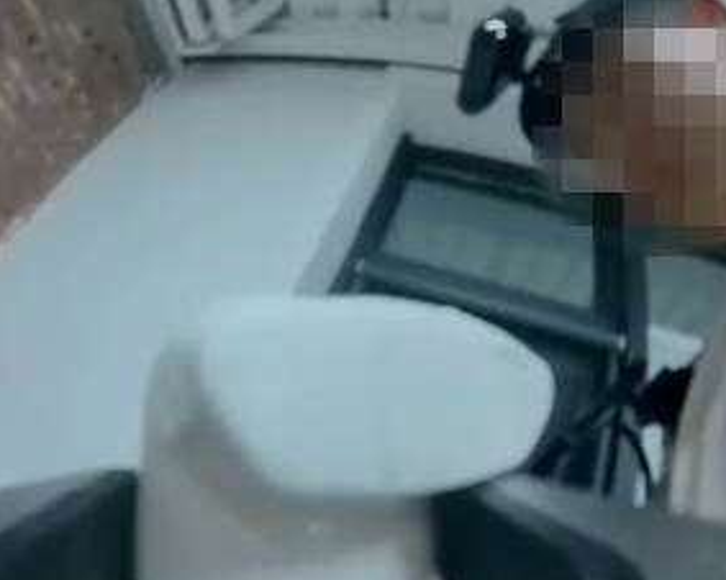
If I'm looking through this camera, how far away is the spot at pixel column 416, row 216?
1.75 meters.
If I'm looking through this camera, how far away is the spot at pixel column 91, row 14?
1.13 meters.
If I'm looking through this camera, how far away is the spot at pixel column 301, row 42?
1.54 meters.
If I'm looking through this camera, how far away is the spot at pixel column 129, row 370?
0.81 meters.
